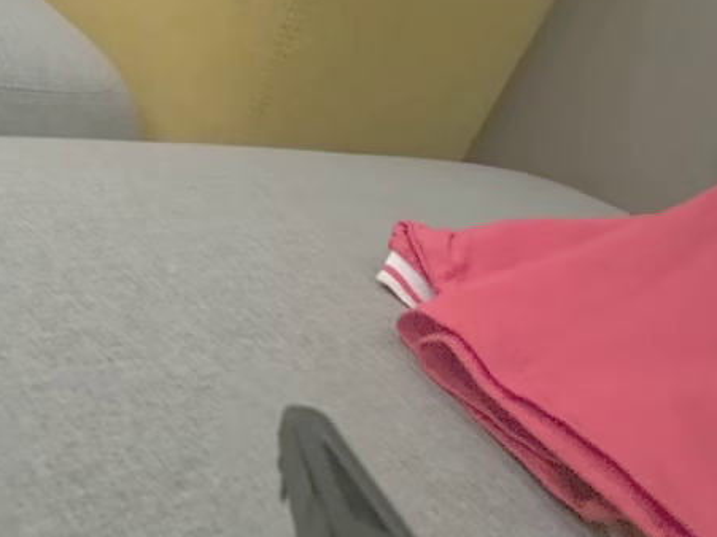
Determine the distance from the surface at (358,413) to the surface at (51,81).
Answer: Somewhere around 15.9 inches.
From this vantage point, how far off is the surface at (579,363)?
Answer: Close to 10.1 inches.
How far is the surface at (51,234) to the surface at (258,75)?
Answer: Just about 14.9 inches.
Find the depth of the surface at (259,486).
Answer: 7.0 inches, roughly.
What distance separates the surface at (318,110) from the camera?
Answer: I'd estimate 24.8 inches.
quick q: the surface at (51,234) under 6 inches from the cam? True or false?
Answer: false
